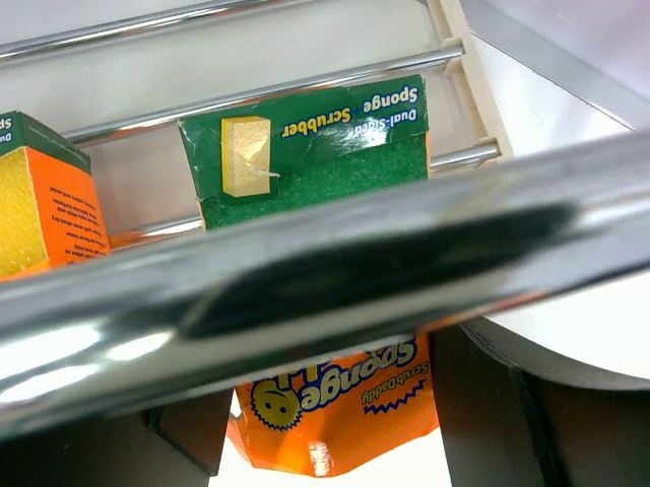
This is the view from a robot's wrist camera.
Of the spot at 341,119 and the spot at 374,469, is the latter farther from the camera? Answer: Yes.
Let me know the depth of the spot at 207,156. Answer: Approximately 0.103 m.
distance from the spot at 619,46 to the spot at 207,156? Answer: Approximately 0.250 m.
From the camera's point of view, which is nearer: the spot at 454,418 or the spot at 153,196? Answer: The spot at 454,418.
